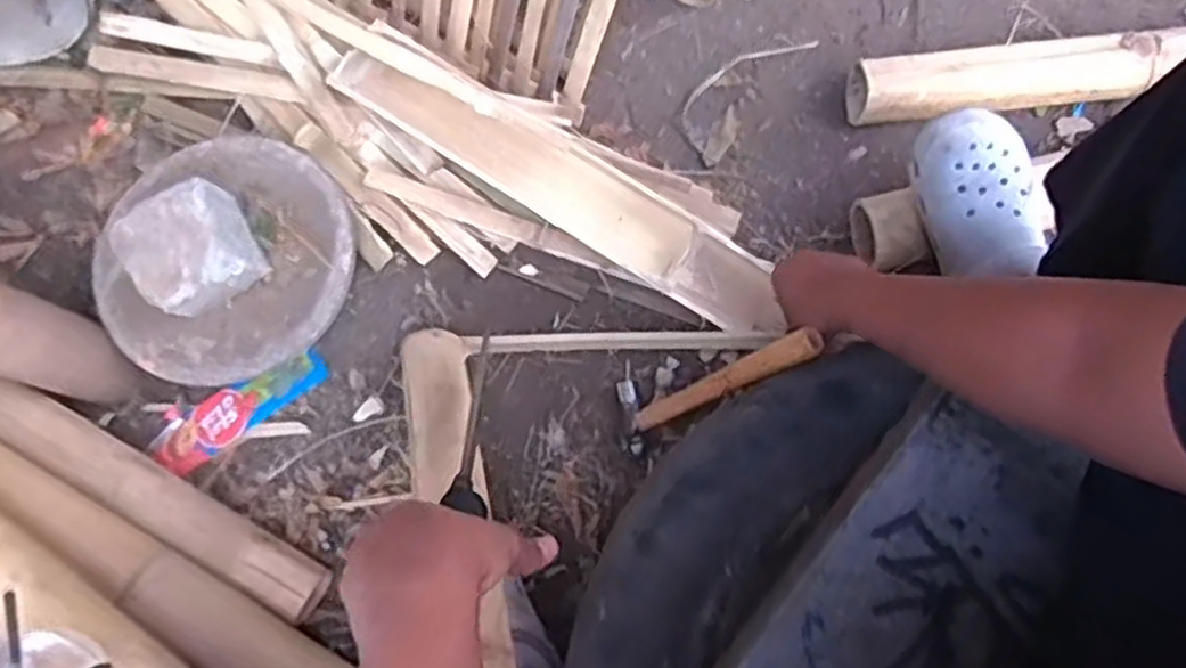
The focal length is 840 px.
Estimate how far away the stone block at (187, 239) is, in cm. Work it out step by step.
Opposite edges: (131, 283), (246, 216)
Real size ~ 13.0 cm
Apparent size = sqrt((246 - 131)**2 + (283 - 216)**2) = 133 px
Distance = focal length * real size / apparent size = 840 * 13.0 / 133 = 82.1 cm
